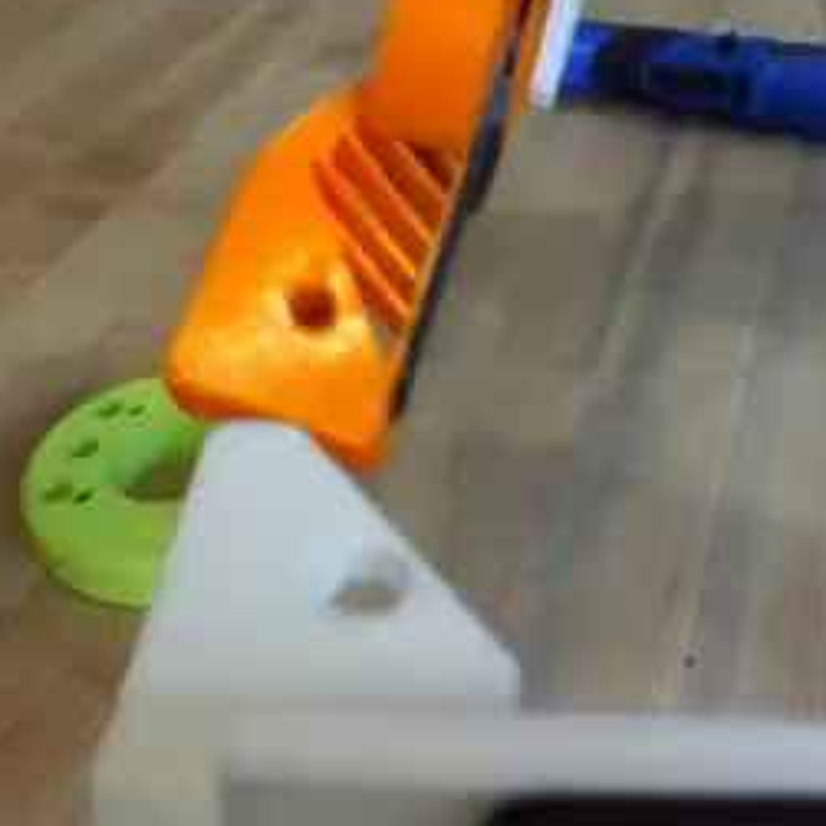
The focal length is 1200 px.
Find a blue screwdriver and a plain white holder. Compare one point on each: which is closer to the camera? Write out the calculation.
Blue screwdriver: at (765, 83), depth ≈ 58.9 cm
Plain white holder: at (304, 649), depth ≈ 10.1 cm
Depths: 10.1 < 58.9
Answer: plain white holder
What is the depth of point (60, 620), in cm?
35.4
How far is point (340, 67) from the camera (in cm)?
65.8
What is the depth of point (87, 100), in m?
0.616
